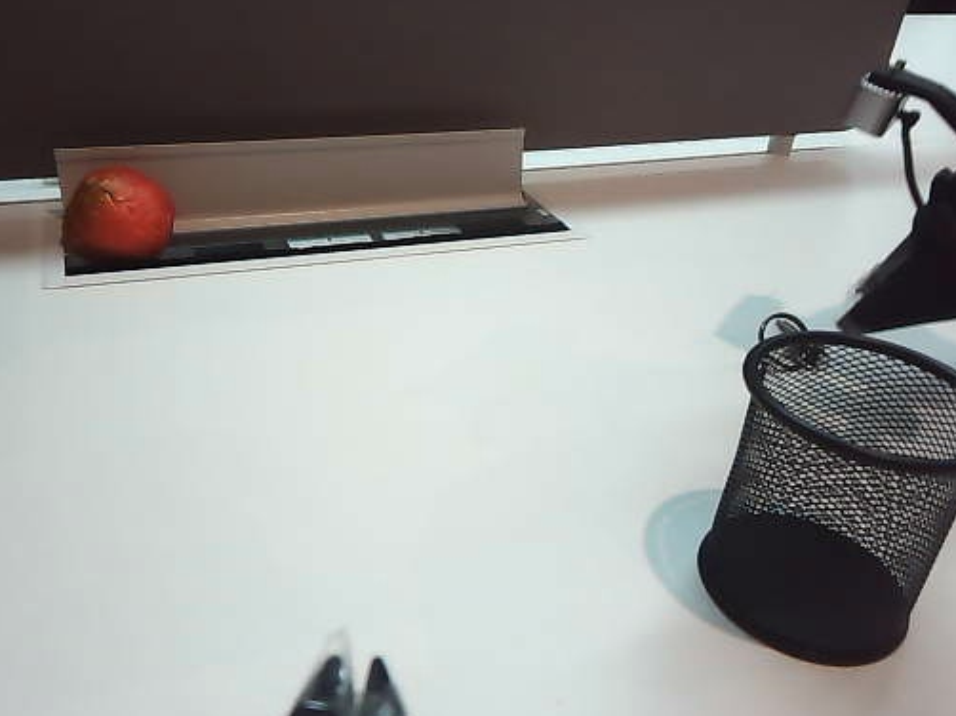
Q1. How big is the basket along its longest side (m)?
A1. 0.127

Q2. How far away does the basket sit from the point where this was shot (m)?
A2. 0.284

